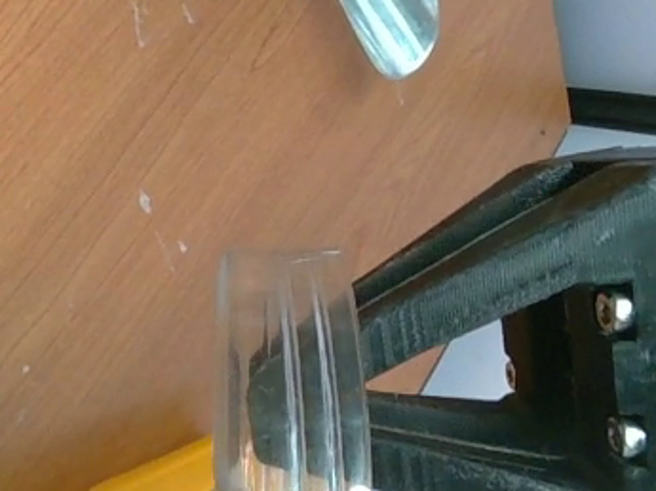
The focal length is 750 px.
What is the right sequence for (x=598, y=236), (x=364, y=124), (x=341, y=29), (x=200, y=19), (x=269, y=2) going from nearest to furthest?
(x=598, y=236) < (x=200, y=19) < (x=269, y=2) < (x=341, y=29) < (x=364, y=124)

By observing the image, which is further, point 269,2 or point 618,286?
point 269,2

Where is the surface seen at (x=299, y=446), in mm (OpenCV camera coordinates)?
(-3, 22, 81)

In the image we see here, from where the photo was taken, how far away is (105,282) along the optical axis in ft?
1.211

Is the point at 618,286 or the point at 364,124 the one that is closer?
the point at 618,286

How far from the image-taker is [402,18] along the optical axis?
42.7cm

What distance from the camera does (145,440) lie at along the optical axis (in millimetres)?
419

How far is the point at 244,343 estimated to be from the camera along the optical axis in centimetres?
8.8

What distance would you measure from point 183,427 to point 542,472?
34.7 cm

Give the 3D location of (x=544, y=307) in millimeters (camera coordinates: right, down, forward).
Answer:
(43, 12, 150)

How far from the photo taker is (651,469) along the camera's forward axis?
11.8 centimetres

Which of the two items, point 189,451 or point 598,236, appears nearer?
point 598,236

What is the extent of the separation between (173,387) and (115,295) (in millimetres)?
79

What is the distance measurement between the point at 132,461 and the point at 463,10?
40.1 centimetres

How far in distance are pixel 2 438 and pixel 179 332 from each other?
11.4 cm

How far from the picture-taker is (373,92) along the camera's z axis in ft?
1.680

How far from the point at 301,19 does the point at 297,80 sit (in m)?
0.034

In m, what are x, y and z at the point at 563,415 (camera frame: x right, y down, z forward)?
(0.048, 0.035, 0.152)

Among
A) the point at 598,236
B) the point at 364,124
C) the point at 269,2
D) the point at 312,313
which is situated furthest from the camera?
the point at 364,124

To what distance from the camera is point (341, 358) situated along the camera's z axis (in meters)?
0.086

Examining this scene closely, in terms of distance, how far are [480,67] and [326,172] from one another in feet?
0.664

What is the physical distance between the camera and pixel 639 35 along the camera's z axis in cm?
74.4

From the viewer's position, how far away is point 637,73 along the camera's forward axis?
78.0 cm
